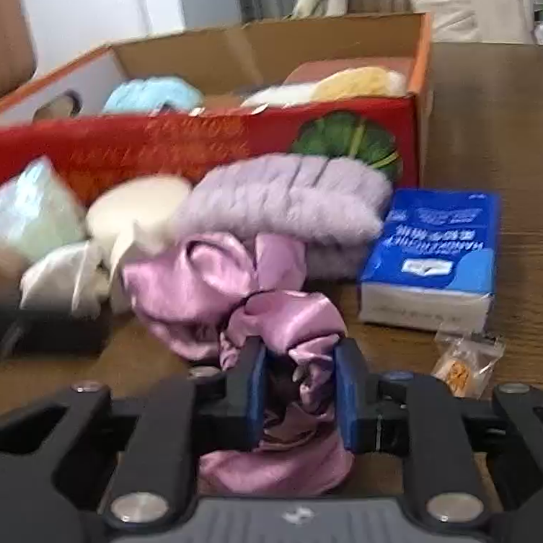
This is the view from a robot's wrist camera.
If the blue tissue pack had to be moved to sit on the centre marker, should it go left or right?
Left.
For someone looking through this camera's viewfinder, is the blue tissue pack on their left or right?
Right.
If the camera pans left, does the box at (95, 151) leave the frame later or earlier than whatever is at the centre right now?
Later.
